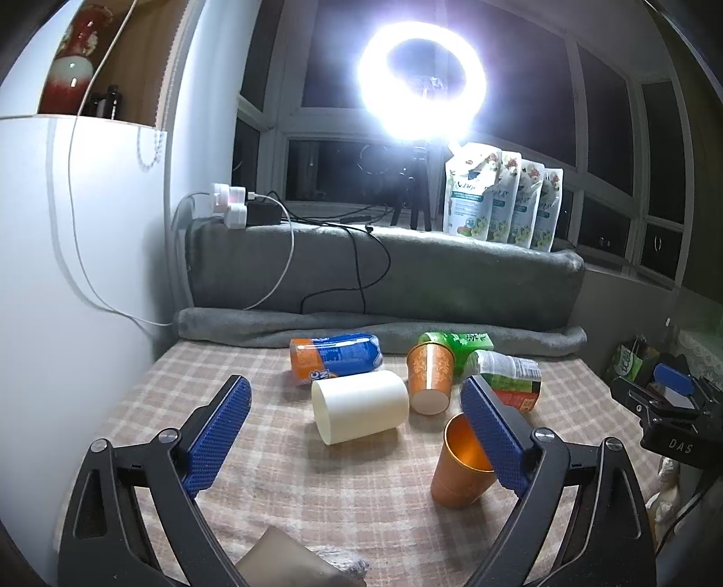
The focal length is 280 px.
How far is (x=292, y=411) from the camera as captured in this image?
32.1 cm

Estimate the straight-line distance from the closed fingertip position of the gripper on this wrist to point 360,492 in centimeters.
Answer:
17.6

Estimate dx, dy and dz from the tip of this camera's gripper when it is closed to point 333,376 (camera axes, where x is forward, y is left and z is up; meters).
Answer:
(0.229, 0.030, -0.066)

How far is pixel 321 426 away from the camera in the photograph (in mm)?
278

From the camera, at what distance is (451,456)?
7.05 inches

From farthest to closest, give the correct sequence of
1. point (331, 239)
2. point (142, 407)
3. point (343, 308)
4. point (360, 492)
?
1. point (343, 308)
2. point (331, 239)
3. point (142, 407)
4. point (360, 492)

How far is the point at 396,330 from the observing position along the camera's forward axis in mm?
458

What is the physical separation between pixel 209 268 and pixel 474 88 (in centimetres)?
64.7

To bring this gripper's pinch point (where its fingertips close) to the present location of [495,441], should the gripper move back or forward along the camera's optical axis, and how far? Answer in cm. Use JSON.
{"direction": "back", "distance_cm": 5.5}

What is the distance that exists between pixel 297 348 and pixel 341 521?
0.707 feet

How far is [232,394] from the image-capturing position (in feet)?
0.307

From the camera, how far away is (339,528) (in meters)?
0.182

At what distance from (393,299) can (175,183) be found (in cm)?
47.9

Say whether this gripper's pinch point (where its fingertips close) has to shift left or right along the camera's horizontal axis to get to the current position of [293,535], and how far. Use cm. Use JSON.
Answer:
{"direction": "left", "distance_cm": 5.3}

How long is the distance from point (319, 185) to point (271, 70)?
0.602 m

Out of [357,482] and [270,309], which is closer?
[357,482]

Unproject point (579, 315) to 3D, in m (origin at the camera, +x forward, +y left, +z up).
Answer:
(0.502, -0.530, -0.035)

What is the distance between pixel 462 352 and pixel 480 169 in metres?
0.396

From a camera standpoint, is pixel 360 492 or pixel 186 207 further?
pixel 186 207

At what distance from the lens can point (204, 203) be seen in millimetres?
549

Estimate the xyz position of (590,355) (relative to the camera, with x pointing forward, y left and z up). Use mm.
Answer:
(543, -634, -149)

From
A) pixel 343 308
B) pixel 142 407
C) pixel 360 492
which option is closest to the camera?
pixel 360 492

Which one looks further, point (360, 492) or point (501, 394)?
point (501, 394)

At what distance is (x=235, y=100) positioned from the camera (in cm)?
57.7

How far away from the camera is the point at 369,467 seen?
9.97 inches

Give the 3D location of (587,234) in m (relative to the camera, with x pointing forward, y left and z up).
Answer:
(1.149, -1.324, 0.380)

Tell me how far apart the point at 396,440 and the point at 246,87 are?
3.640 feet
